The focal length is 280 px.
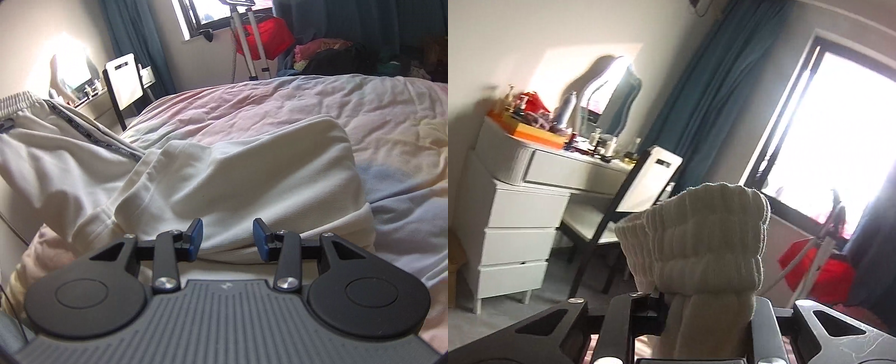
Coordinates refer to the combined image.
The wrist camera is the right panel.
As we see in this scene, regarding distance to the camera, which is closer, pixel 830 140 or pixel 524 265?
pixel 524 265

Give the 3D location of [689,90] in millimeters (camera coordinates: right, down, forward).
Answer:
(123, -678, 2003)

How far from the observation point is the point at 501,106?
3.547 ft

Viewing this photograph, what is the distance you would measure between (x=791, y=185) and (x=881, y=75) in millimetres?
1149

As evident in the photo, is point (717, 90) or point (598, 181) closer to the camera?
point (598, 181)

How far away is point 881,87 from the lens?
1536 millimetres

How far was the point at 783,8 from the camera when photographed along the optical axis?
5.876ft

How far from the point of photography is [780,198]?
72.11 inches

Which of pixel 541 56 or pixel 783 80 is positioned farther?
pixel 783 80

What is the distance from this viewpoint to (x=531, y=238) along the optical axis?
1.03 metres

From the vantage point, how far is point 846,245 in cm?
136.3

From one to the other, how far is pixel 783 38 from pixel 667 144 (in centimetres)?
124.9

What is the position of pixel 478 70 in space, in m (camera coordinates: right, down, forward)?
(-0.850, -0.517, 0.935)

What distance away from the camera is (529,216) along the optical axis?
3.250ft

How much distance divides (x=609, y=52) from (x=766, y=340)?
65.92 inches

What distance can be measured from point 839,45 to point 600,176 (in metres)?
2.00

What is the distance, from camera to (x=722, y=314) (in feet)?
0.28
